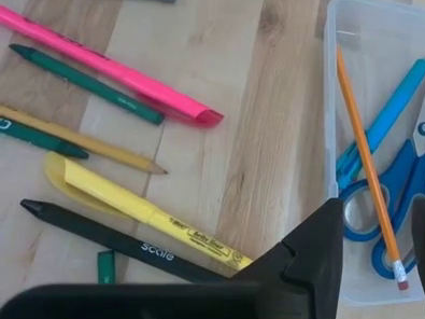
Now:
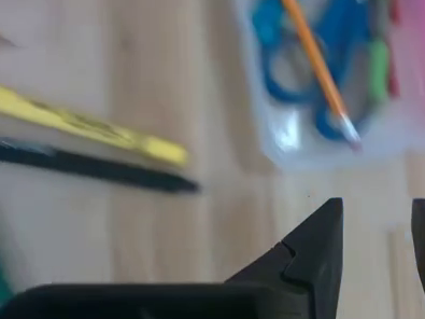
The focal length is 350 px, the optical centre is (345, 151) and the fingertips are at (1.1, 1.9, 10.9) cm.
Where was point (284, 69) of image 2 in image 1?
[354, 212]
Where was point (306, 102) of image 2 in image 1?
[367, 242]
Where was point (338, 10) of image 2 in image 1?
[401, 162]
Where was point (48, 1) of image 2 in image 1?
[193, 143]
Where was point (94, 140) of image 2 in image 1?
[203, 252]
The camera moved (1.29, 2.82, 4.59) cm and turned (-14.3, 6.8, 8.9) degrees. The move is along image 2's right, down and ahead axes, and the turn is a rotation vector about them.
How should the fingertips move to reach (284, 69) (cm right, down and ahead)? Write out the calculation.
Same point in image 1: (354, 212)
Lens distortion: small
Corrected for the turn = (354, 212) rotated by (14.3, -6.8, -8.9) degrees = (315, 125)
Disparity in y = 125 - 69 = 56 px
Pixels from centre = 125 - 151 = -26 px
Depth = (focal length * move down - pixels from centre * move ahead) / disparity = (350 * 2.82 - (-26) * 4.59) / 56 = (987 - (-119.34)) / 56 = 1106.34 / 56 = 19.8 cm
Right of the camera = (x - centre x) * depth / focal length = (284 - 345) * 19.8 / 350 = -3.5 cm
Down from the camera = (y - centre y) * depth / focal length = (69 - 151) * 19.8 / 350 = -4.6 cm
Offset = (right, down, depth) - fingertips = (-3.5, -4.6, 19.8) - (1.1, 1.9, 10.9) = (-4.6, -6.5, 8.9) cm
Would the fingertips close on that exact spot? no
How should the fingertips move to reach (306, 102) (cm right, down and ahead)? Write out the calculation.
Same point in image 1: (367, 242)
Lens distortion: small
Corrected for the turn = (367, 242) rotated by (14.3, -6.8, -8.9) degrees = (332, 152)
Disparity in y = 152 - 102 = 50 px
Pixels from centre = 152 - 151 = 1 px
Depth = (focal length * move down - pixels from centre * move ahead) / disparity = (350 * 2.82 - 1 * 4.59) / 50 = (987 - 4.59) / 50 = 982.41 / 50 = 19.6 cm
Right of the camera = (x - centre x) * depth / focal length = (306 - 345) * 19.6 / 350 = -2.2 cm
Down from the camera = (y - centre y) * depth / focal length = (102 - 151) * 19.6 / 350 = -2.7 cm
Offset = (right, down, depth) - fingertips = (-2.2, -2.7, 19.6) - (1.1, 1.9, 10.9) = (-3.3, -4.6, 8.7) cm
Would the fingertips close on that exact spot? no
